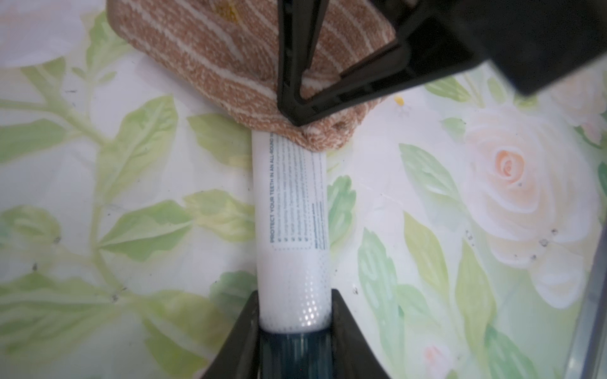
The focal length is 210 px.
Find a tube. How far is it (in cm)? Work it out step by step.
Location: (289, 170)
Edge pixels: (256, 255), (329, 252)
Size in pixels = √((329 − 256)² + (255 − 252)²) = 73 px
Physical size ≈ 3.4 cm
Distance = focal length × physical size / size in pixels = 210 × 3.4 / 73 = 9.8 cm
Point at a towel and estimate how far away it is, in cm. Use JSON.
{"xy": [211, 40], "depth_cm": 10.4}
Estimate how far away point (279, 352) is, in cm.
7.5
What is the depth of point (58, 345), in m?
0.079
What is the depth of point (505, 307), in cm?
12.3
